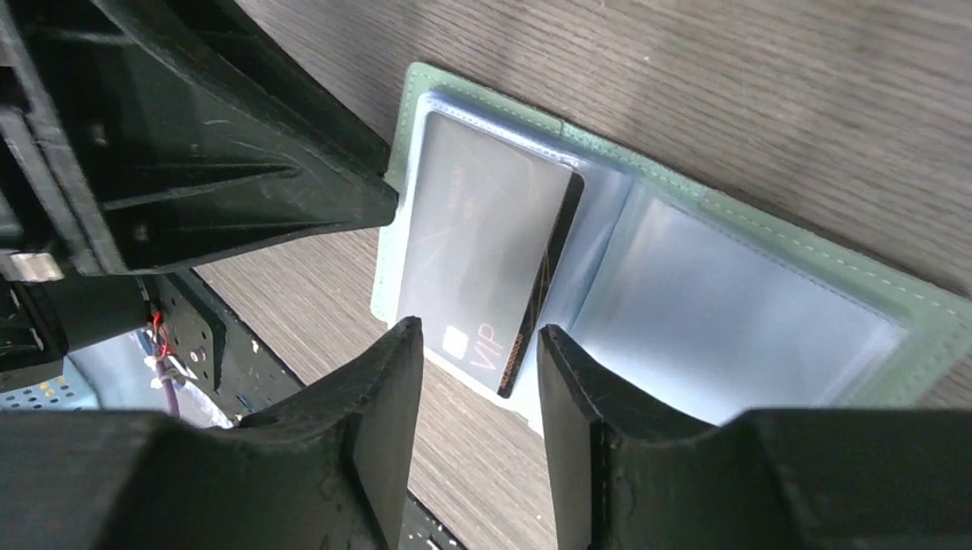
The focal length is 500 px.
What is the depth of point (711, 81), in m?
0.115
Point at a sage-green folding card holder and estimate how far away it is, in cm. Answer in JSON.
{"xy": [919, 315], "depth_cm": 10.5}
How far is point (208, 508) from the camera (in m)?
0.044
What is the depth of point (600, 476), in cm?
7.1
